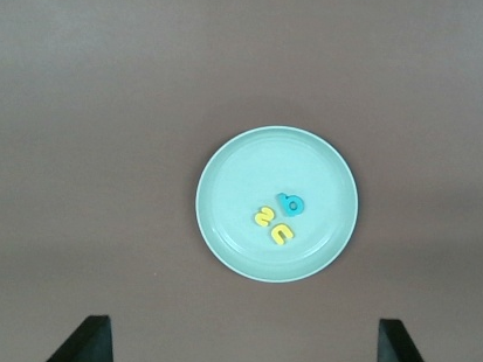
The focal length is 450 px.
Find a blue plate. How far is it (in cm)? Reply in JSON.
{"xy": [277, 200], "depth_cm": 57.3}
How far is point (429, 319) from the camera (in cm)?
60.7
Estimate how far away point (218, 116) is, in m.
0.562
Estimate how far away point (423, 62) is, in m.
0.551
